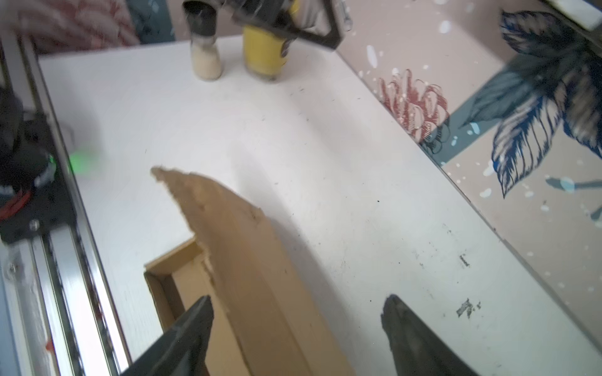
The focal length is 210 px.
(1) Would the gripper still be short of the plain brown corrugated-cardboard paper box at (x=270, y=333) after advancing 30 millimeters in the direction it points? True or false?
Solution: False
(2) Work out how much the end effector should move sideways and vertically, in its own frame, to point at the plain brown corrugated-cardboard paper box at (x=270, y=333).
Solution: 17 millimeters left; 52 millimeters down
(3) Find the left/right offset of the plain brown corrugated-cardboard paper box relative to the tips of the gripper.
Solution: 17 millimeters left
